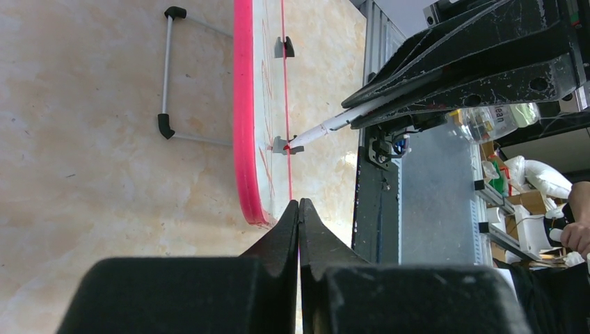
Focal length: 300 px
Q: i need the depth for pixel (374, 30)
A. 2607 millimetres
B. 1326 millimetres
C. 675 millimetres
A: C
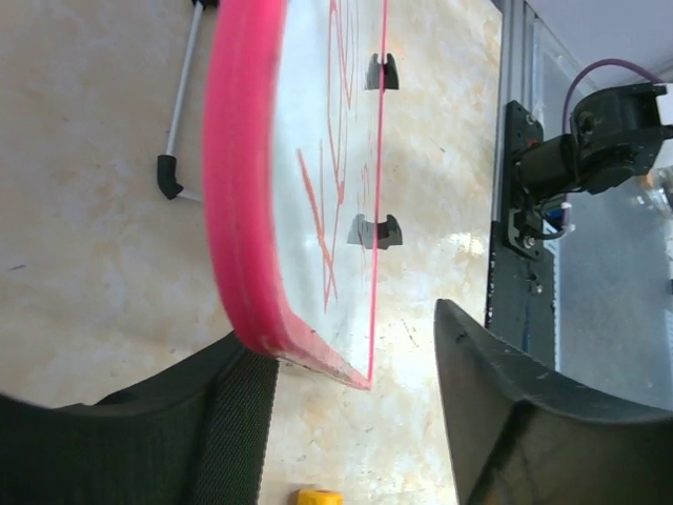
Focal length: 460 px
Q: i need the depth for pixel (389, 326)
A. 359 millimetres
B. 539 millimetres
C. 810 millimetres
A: A
